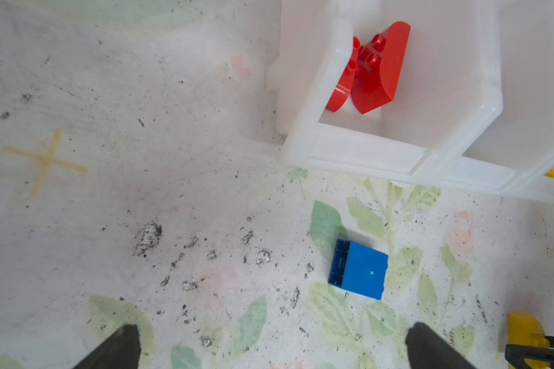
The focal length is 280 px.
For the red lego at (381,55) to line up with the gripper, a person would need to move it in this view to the left.
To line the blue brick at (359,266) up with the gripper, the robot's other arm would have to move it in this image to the left.
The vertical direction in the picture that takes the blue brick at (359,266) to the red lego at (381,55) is up.
